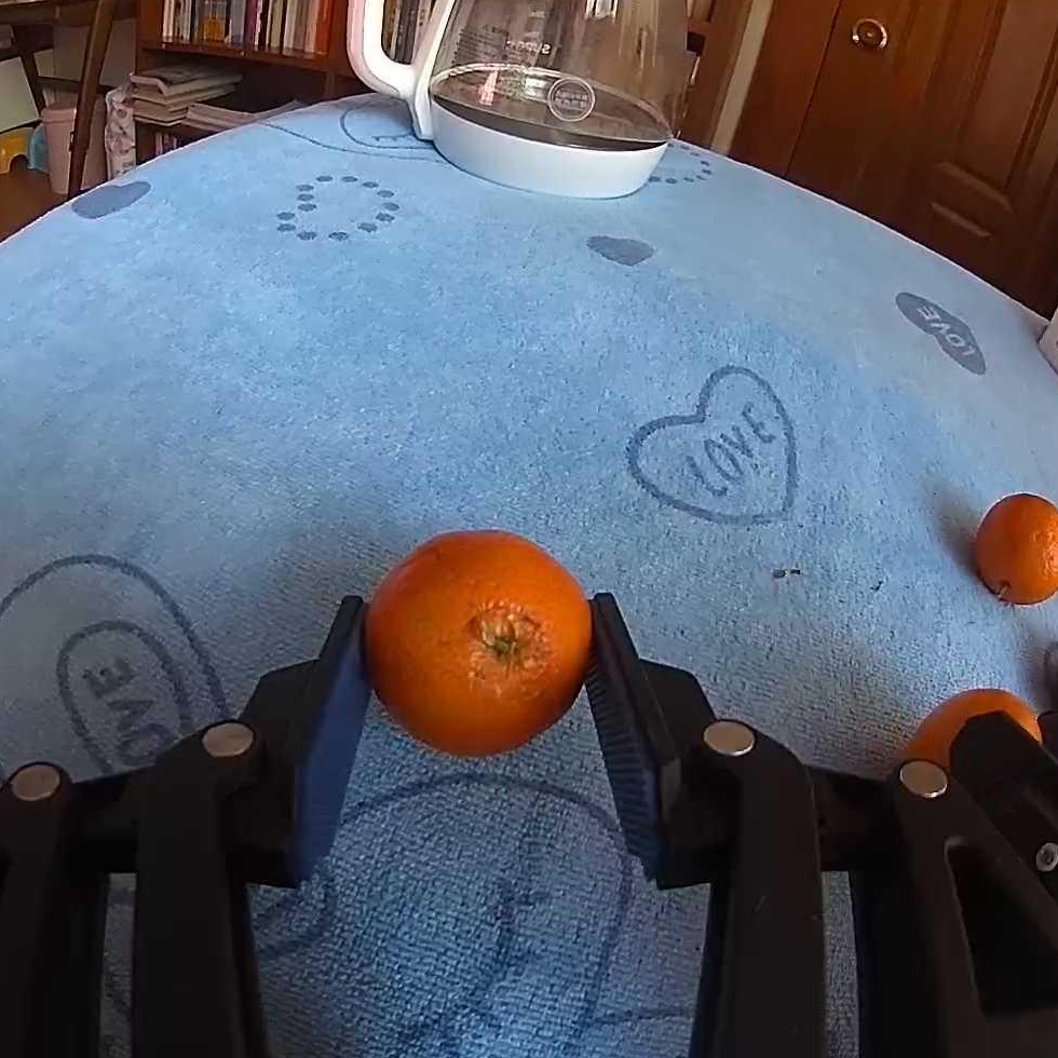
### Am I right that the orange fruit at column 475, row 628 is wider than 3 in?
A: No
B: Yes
A

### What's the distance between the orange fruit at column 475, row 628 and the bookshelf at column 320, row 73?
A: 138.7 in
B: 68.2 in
B

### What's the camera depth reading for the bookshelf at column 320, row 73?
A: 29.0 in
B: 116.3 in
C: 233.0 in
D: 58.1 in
D

